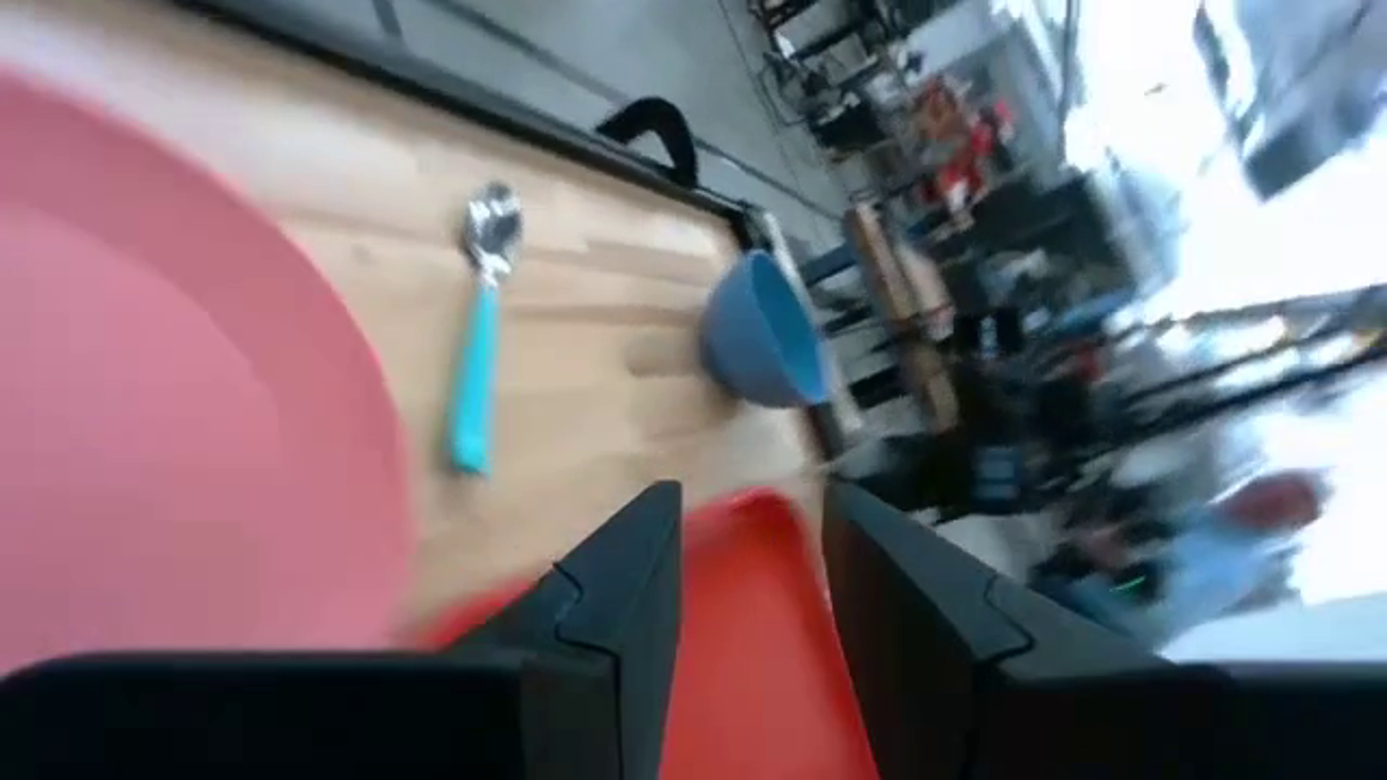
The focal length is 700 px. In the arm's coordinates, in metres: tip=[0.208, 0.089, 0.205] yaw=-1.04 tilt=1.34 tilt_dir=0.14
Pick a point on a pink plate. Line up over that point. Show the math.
Pink plate: pixel (204, 512)
Spot straight below the gripper: (80, 755)
Gap right in the picture ≈ -0.005 m (measured parallel to the ground, though from here the point appears right of the landing spot)
Gap up in the picture ≈ 0.076 m
Picture right, in the arm's axes = (cos(yaw), sin(yaw)) = (cos(-1.04), sin(-1.04)) = (0.506, -0.862)
Picture up, in the arm's axes = (-sin(yaw), cos(yaw)) = (0.862, 0.506)
Move = gap right × picture right + gap up × picture up = -0.005 × (0.506, -0.862) + 0.076 × (0.862, 0.506) = (0.063, 0.043) m
New position = tip + move = (0.208, 0.089) + (0.063, 0.043) = (0.271, 0.132) m
Length of the move = √(0.063² + 0.043²) = 0.076 m
Lined up to begin with (within 0.02 m)? 0.076 ≥ 0.02, so no
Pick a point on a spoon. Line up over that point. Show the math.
Spoon: pixel (493, 224)
Spot straight below the gripper: (80, 755)
Gap right in the picture ≈ 0.044 m
Gap up in the picture ≈ 0.304 m
Picture right, in the arm's axes = (cos(yaw), sin(yaw)) = (cos(-1.04), sin(-1.04)) = (0.506, -0.862)
Picture up, in the arm's axes = (-sin(yaw), cos(yaw)) = (0.862, 0.506)
Move = gap right × picture right + gap up × picture up = 0.044 × (0.506, -0.862) + 0.304 × (0.862, 0.506) = (0.284, 0.116) m
New position = tip + move = (0.208, 0.089) + (0.284, 0.116) = (0.492, 0.205) m
Length of the move = √(0.284² + 0.116²) = 0.307 m
Lined up to begin with (within 0.02 m)? 0.307 ≥ 0.02, so no
